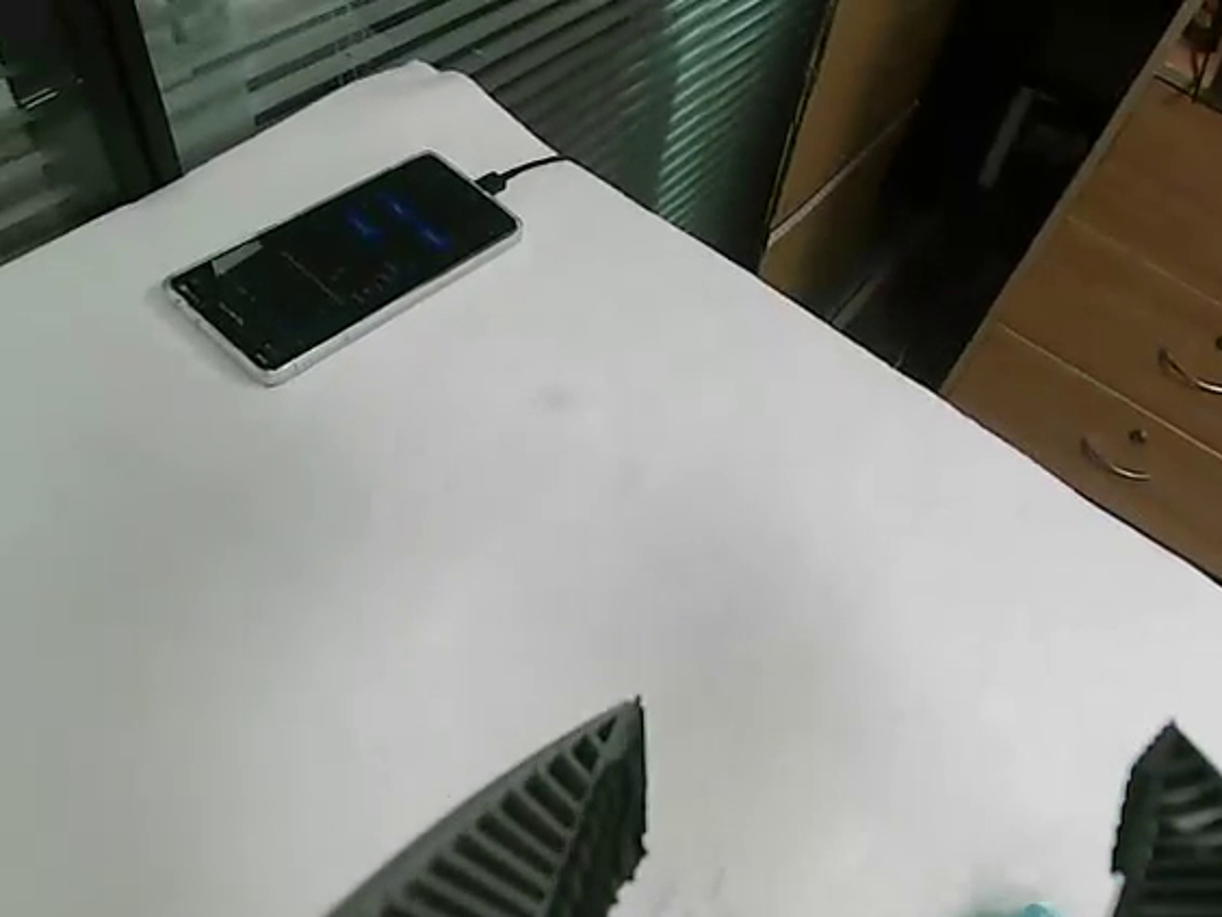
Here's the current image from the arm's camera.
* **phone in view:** Yes
